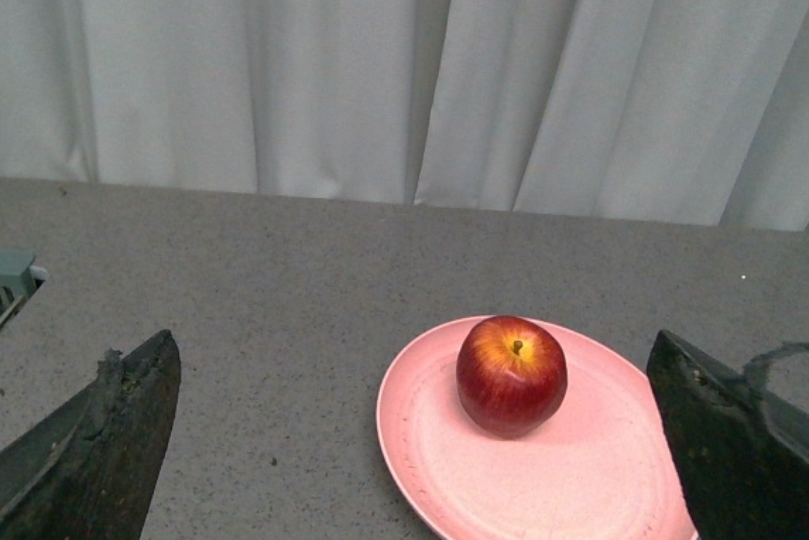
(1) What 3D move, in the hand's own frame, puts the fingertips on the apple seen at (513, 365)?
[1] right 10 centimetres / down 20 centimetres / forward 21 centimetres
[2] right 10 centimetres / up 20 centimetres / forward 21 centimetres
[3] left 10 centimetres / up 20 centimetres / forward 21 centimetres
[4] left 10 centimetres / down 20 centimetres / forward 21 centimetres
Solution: 1
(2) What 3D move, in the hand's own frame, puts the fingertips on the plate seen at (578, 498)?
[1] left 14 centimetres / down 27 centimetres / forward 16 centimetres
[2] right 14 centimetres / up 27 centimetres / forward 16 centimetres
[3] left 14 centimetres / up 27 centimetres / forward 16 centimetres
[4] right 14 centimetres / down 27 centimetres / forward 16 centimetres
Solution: 4
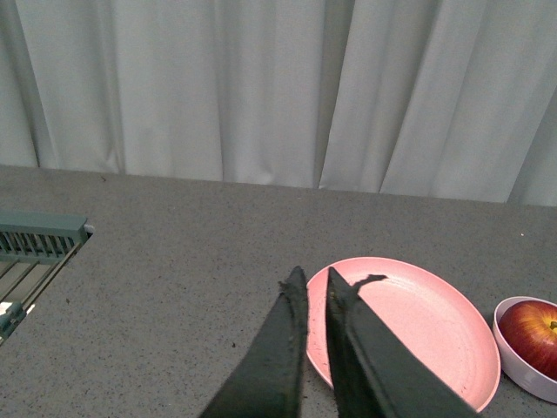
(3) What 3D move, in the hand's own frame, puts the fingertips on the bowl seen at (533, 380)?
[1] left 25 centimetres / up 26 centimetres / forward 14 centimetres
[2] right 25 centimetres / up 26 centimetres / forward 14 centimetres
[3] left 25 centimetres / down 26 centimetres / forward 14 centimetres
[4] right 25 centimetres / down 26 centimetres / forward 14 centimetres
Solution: 4
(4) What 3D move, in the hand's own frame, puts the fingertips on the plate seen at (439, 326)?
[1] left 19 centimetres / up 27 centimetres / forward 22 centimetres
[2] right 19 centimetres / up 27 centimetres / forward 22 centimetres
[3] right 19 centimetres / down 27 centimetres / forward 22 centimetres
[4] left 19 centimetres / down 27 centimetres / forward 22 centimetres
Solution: 3
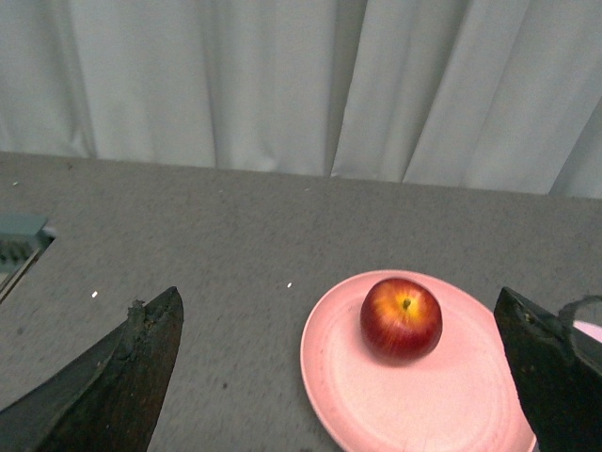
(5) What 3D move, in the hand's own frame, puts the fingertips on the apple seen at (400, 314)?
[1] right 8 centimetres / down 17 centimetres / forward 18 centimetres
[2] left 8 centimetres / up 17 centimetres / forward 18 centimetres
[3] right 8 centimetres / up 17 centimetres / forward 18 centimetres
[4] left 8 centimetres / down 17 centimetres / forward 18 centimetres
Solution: 1
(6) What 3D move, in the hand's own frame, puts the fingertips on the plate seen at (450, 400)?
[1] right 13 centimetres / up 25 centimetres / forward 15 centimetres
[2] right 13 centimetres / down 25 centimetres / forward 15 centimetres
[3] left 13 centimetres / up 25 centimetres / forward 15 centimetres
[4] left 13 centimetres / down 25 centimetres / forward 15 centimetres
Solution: 2
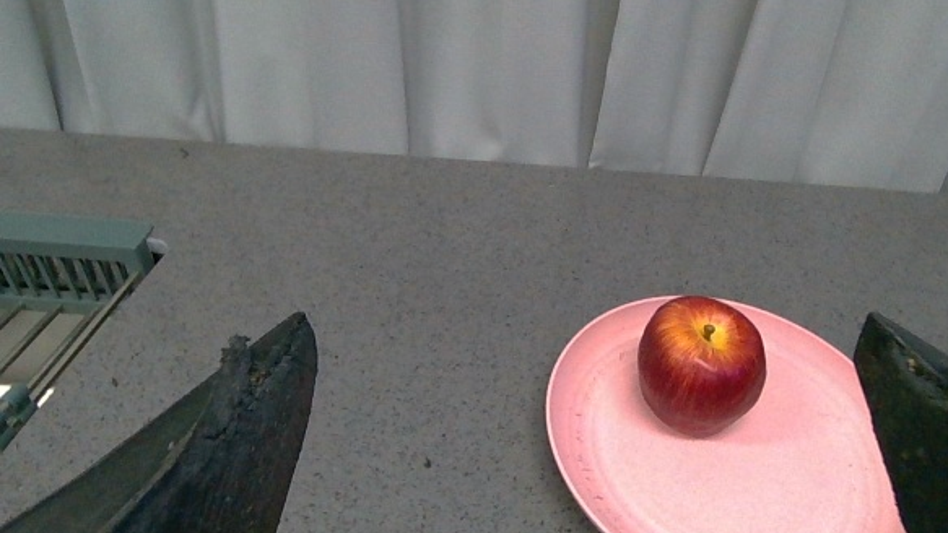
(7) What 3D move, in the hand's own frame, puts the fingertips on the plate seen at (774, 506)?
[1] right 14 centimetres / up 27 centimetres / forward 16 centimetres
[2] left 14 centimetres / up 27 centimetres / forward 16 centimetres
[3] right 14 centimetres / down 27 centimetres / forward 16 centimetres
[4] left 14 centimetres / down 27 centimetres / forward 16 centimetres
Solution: 3
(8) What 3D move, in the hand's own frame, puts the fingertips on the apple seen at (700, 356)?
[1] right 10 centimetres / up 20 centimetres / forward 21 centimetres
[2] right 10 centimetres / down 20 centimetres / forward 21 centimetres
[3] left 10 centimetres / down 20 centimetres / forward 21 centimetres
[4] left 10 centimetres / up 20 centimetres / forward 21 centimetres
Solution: 2
